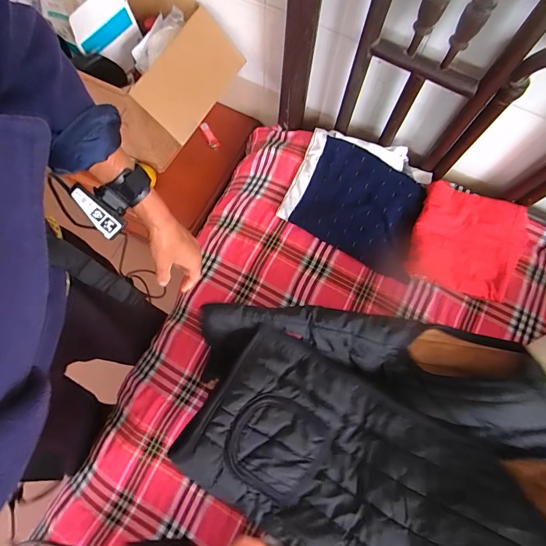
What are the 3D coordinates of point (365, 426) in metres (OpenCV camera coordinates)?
(0.146, 0.241, 0.568)

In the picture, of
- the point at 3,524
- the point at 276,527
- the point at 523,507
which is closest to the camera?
the point at 523,507

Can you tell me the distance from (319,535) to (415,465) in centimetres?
16.6

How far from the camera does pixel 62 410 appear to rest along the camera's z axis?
752 mm

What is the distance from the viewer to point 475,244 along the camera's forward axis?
0.725 metres

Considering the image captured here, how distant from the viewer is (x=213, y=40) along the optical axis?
0.706 metres

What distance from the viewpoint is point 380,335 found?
56.9 centimetres

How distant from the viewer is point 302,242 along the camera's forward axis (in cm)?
74.4

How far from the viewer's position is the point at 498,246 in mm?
721

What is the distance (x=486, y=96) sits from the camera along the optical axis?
0.560 m

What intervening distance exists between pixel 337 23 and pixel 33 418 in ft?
2.300

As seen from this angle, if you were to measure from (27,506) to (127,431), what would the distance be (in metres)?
0.282

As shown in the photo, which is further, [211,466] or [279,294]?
[279,294]

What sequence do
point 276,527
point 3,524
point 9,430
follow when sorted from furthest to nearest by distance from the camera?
point 3,524, point 276,527, point 9,430

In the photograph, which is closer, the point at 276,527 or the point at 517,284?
the point at 276,527

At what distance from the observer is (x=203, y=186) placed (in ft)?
2.868

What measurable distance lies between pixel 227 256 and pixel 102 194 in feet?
1.116

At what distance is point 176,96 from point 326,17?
30.0 cm

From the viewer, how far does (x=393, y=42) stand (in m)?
0.586

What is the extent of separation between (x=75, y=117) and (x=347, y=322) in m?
0.451

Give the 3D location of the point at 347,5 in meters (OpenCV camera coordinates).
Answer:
(0.119, -0.431, 0.581)

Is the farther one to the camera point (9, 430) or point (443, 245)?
point (443, 245)

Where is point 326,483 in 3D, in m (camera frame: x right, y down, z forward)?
(0.078, 0.309, 0.530)
